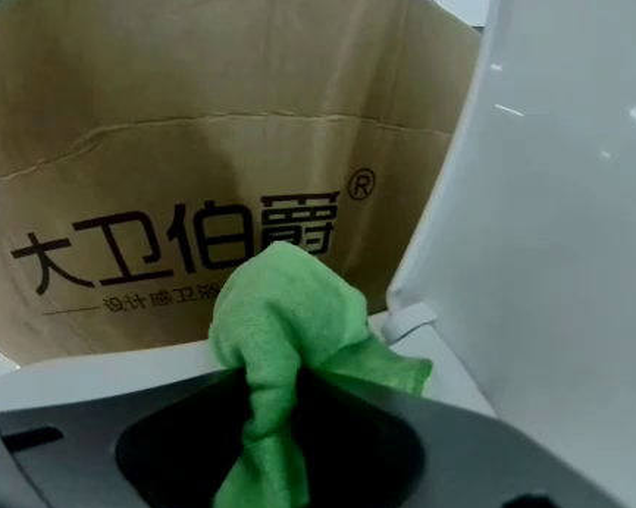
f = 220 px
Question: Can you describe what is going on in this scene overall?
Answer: A dark gripper is holding a bunched-up green cloth close to a smooth, glossy white surface. Behind it is brown cardboard printed with large dark Chinese characters and a smaller line of text below them.

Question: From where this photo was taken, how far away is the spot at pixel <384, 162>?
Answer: Around 22.0 cm.

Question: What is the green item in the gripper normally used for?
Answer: Wiping and cleaning surfaces

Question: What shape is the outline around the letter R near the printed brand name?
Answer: A circle

